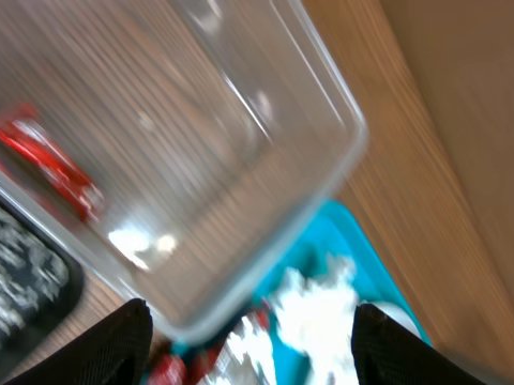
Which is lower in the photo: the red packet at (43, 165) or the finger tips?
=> The finger tips
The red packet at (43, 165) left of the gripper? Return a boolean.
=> True
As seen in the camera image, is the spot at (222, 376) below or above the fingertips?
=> Below
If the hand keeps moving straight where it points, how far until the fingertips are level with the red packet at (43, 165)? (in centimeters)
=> 13.0
